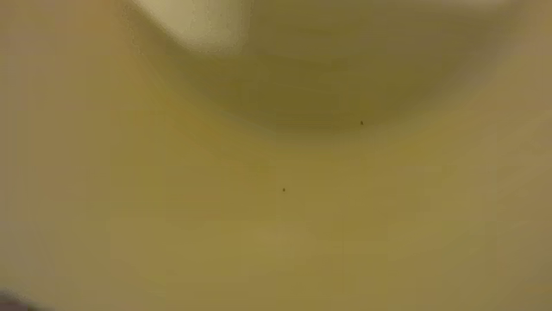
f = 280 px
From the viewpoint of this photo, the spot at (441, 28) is 5.7 centimetres away.
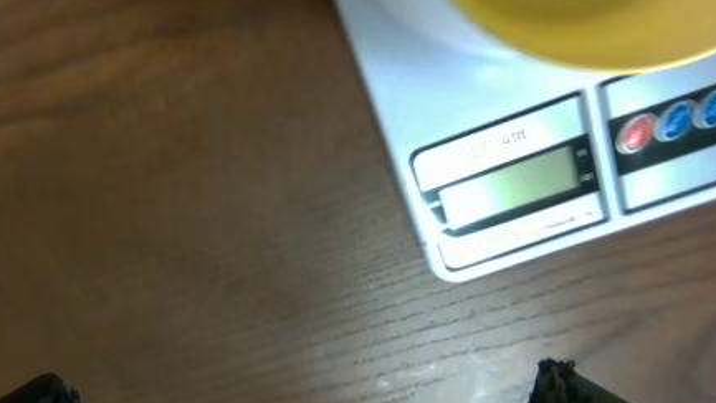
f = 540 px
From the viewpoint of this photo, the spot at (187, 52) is 22.0 centimetres away.
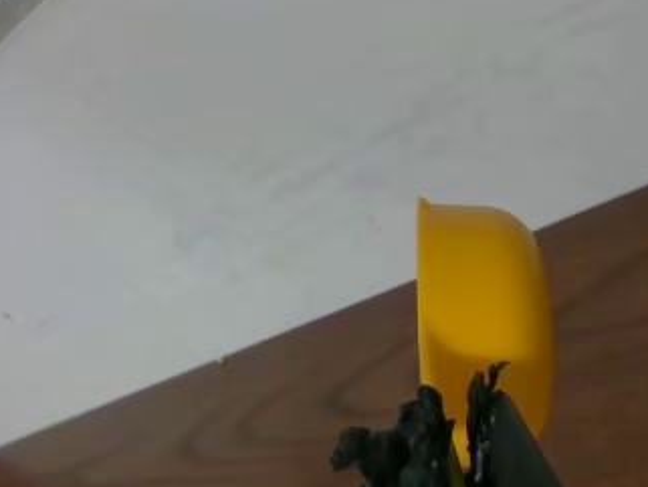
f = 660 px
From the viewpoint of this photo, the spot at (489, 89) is 44.8 centimetres away.
